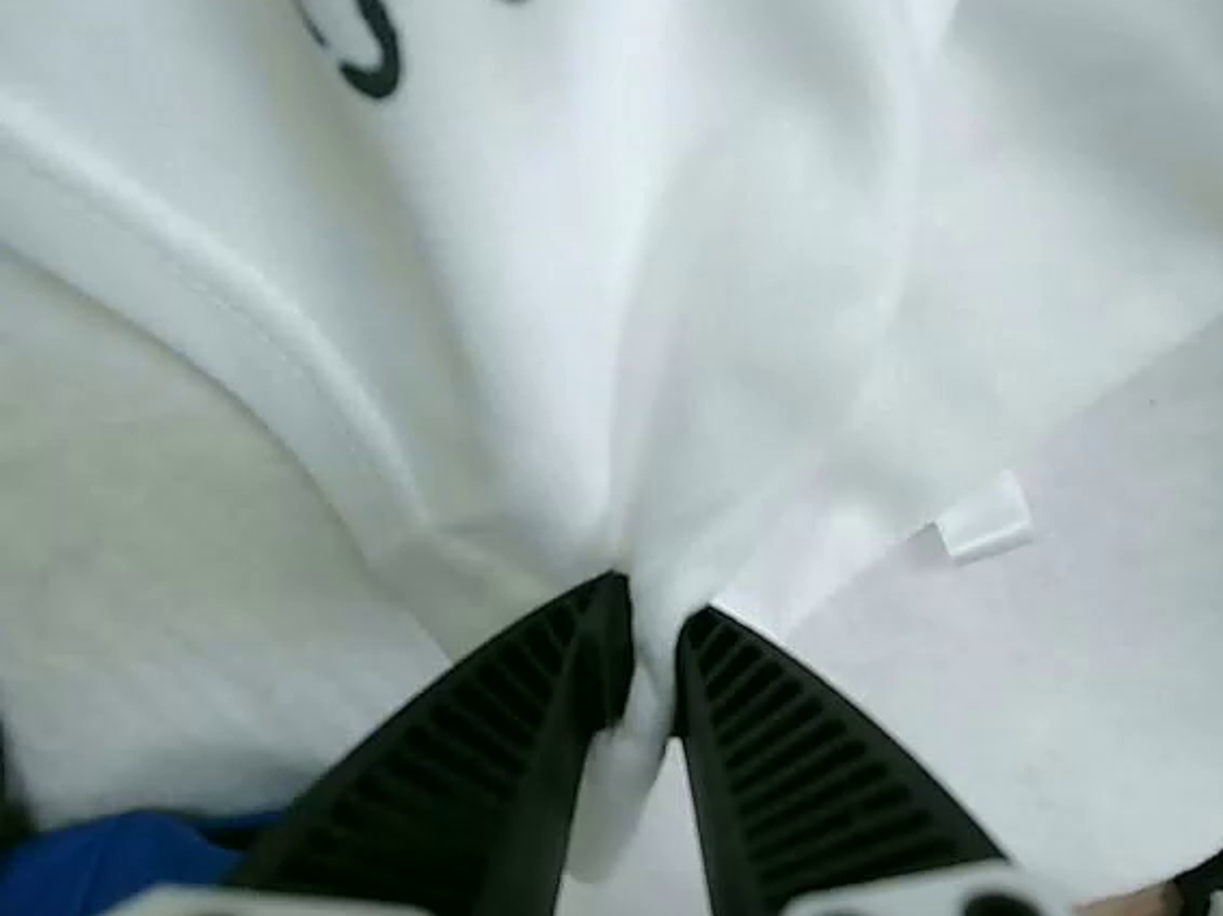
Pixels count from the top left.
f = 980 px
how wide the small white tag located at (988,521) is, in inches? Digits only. 0.5
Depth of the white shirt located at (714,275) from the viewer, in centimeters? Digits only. 14.3
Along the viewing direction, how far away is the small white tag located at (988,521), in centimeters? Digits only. 15.2
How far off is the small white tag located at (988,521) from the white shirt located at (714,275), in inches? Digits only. 2.2
